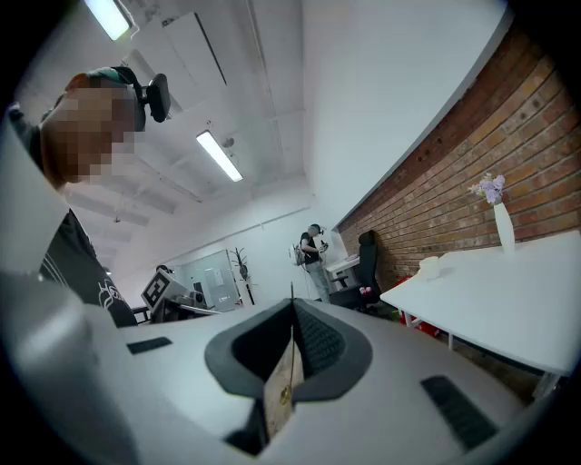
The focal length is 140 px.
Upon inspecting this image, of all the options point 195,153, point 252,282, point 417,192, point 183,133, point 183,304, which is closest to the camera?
point 183,304

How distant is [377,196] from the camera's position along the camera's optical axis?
4.173ft

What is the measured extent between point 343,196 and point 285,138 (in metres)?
1.598

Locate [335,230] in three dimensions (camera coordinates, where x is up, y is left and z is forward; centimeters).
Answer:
(6.1, -96.6, 300.4)

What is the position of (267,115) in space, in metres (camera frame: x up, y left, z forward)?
(1.816, 0.389, 1.727)

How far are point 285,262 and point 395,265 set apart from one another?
2175 mm

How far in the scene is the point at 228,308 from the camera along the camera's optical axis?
2919 millimetres

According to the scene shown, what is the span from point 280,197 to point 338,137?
2.205 m

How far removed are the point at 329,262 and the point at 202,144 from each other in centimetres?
311.4

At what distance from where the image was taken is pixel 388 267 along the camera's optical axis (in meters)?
1.409

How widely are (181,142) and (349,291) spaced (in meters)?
3.277

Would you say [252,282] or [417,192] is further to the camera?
[252,282]

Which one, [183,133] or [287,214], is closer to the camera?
[183,133]

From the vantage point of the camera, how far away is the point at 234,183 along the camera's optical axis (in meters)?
3.264

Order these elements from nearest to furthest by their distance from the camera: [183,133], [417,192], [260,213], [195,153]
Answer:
1. [417,192]
2. [183,133]
3. [195,153]
4. [260,213]

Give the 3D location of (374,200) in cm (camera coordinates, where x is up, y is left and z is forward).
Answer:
(35.6, -89.1, 134.1)

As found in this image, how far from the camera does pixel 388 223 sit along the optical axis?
122.6cm

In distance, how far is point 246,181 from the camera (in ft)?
10.569

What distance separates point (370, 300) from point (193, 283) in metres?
3.992

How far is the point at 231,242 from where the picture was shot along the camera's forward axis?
10.502 feet

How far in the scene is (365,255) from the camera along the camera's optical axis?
161.6 cm

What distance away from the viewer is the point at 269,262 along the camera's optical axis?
3041 mm

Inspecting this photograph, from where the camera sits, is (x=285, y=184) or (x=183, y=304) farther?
(x=285, y=184)
